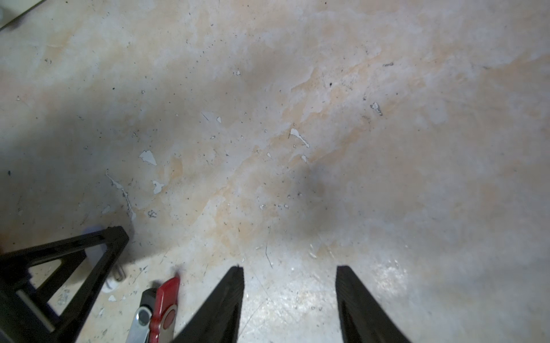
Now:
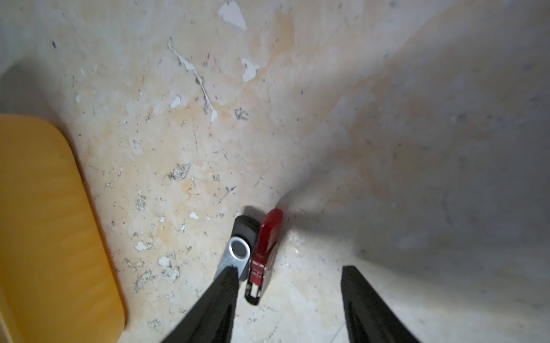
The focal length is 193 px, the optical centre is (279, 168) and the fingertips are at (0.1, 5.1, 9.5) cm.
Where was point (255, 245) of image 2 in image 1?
[154, 310]
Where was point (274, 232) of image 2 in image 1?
[168, 295]
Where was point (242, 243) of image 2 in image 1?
[146, 310]
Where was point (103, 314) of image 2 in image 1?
out of view
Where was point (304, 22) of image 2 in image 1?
[187, 162]
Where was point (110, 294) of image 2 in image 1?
out of view
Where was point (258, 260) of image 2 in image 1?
[155, 321]
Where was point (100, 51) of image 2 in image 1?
[50, 178]
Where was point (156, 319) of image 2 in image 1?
out of view
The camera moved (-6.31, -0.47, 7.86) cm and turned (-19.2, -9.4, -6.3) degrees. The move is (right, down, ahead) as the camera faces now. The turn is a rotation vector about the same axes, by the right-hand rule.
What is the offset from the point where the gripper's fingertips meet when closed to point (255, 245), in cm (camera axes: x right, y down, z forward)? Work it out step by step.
In image 1: (154, 310)
Lens distortion: small
With the camera's turn undone = (154, 310) rotated by (19.2, 9.4, 6.3) degrees = (201, 211)
Parallax in x = 201 - 255 = -54 px
Pixels from centre = 201 - 279 = -78 px
Depth = (focal length × move right - pixels from centre × move ahead) / parallax = (193 × (-6.31) - (-78) × 7.86) / (-54) = (-1217.83 - (-613.08)) / (-54) = -604.75 / (-54) = 11.2 cm
Right of the camera ≈ -1.4 cm
Down from the camera ≈ 4.2 cm
Offset = (right, down, depth) - fingertips = (-1.4, 4.2, 11.2) - (0.1, 5.1, 9.5) = (-1.5, -0.9, 1.7) cm
Is that point where the fingertips would close? no
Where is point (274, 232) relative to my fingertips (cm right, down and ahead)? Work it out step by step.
In image 1: (168, 295)
Lens distortion: small
With the camera's turn undone = (168, 295) rotated by (19.2, 9.4, 6.3) degrees = (210, 203)
Parallax in x = 210 - 274 = -64 px
Pixels from centre = 210 - 279 = -69 px
Depth = (focal length × move right - pixels from centre × move ahead) / parallax = (193 × (-6.31) - (-69) × 7.86) / (-64) = (-1217.83 - (-542.34)) / (-64) = -675.49 / (-64) = 10.6 cm
Right of the camera ≈ -0.3 cm
Down from the camera ≈ 3.3 cm
Offset = (right, down, depth) - fingertips = (-0.3, 3.3, 10.6) - (0.1, 5.1, 9.5) = (-0.4, -1.8, 1.1) cm
Is that point where the fingertips would close? no
